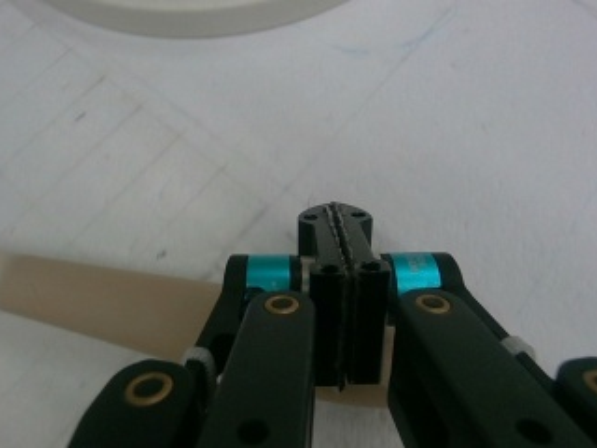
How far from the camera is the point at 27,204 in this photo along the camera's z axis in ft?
0.415

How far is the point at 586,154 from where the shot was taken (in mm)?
130

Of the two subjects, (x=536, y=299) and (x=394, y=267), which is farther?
(x=536, y=299)

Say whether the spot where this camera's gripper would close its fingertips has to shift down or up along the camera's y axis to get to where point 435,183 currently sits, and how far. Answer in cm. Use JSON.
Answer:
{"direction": "up", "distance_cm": 1.9}

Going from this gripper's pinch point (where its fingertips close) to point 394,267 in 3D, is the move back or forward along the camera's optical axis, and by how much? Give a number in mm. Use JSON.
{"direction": "back", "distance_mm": 32}

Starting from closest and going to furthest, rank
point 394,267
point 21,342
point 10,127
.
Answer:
1. point 394,267
2. point 21,342
3. point 10,127

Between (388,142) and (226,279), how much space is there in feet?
0.249

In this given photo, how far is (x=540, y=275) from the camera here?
4.63 inches

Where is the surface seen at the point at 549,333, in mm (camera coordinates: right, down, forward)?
(69, 30, 112)

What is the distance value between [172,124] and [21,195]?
0.053m

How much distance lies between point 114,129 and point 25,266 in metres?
0.051

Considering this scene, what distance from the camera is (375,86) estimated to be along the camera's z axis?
139mm

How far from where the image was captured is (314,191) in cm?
12.7

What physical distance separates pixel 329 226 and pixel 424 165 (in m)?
0.055

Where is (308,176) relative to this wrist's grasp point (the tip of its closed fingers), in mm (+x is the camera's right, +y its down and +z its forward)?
(-3, -21, 16)

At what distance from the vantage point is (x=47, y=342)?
0.113 meters

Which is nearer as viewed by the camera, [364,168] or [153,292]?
[153,292]

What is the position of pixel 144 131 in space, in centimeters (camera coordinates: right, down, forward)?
(-5.2, -3.1, 13.5)

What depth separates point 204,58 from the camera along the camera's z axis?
5.67 inches

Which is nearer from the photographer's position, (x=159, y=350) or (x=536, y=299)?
(x=159, y=350)

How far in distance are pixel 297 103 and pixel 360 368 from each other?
0.299 ft

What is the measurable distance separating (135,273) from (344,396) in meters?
0.068

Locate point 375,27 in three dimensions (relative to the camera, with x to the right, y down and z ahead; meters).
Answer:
(0.028, -0.072, 0.147)

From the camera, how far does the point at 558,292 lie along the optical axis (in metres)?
0.116

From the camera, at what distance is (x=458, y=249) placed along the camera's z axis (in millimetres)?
120

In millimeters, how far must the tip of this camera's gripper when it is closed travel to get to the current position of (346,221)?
23

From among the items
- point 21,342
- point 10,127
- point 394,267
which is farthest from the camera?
point 10,127
